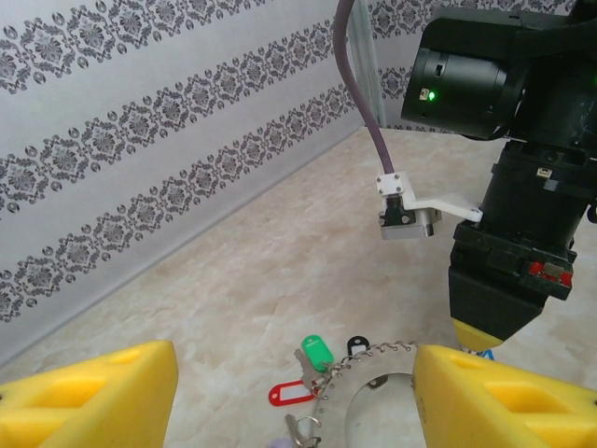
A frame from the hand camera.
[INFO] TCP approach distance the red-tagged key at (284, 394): 175 mm.
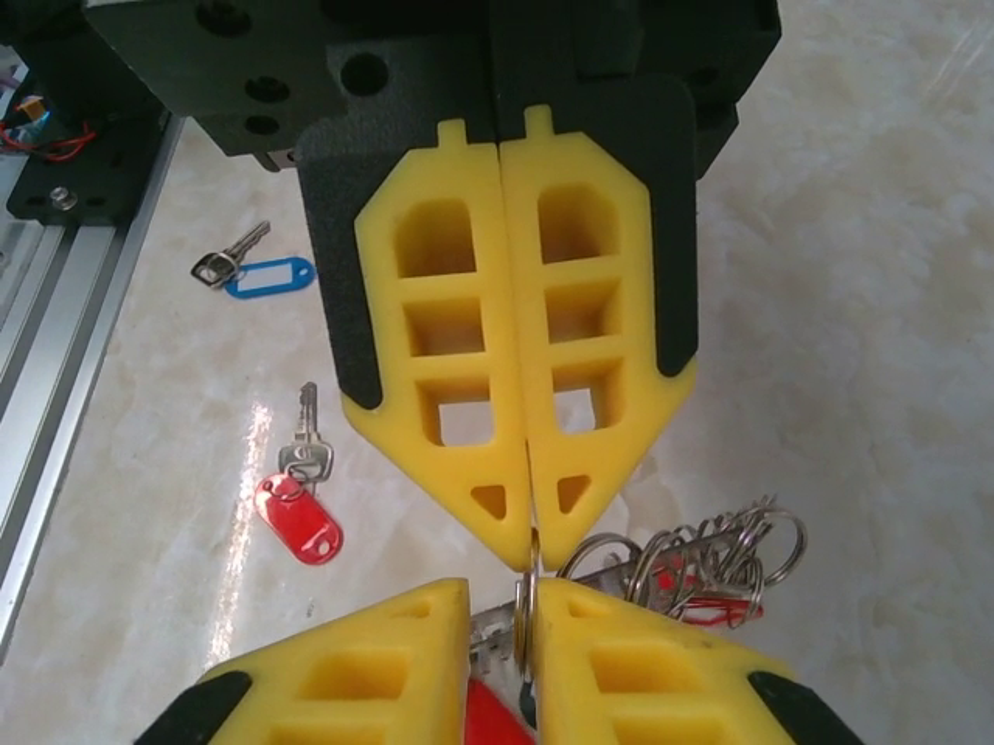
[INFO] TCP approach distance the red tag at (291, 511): 158 mm.
